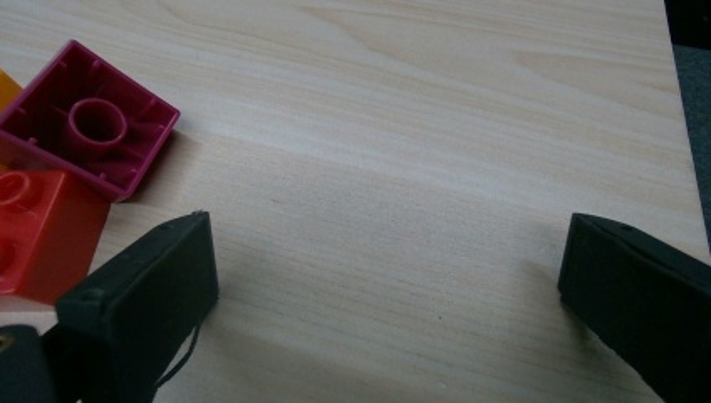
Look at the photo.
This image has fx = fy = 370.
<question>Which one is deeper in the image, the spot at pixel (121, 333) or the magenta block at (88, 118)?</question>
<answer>magenta block at (88, 118)</answer>
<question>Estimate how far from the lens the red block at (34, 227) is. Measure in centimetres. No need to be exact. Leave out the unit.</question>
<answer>8</answer>
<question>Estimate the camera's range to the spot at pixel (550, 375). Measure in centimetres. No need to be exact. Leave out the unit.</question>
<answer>9</answer>
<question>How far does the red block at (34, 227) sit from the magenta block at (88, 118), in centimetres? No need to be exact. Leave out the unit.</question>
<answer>3</answer>
